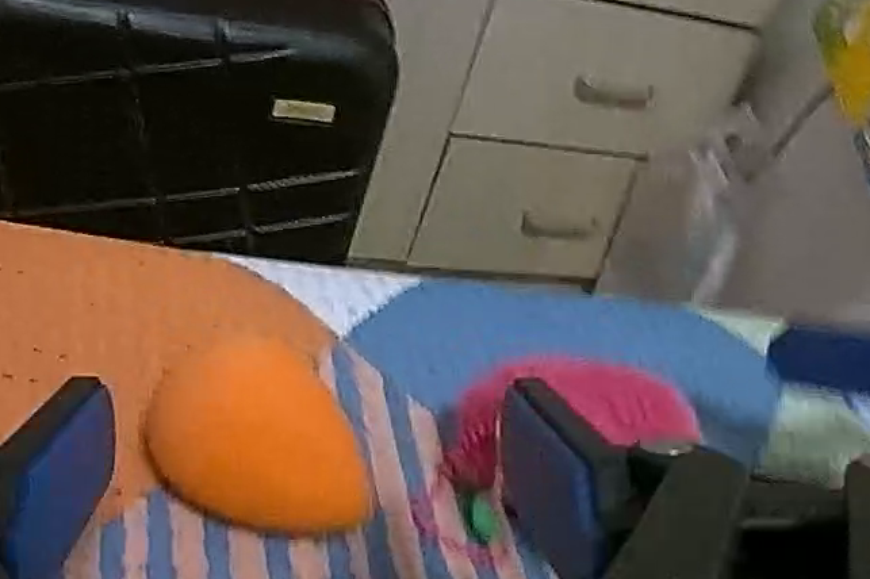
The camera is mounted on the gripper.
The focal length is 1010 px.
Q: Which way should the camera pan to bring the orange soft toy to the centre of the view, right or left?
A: Left.
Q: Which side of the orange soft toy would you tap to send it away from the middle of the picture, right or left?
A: Right.
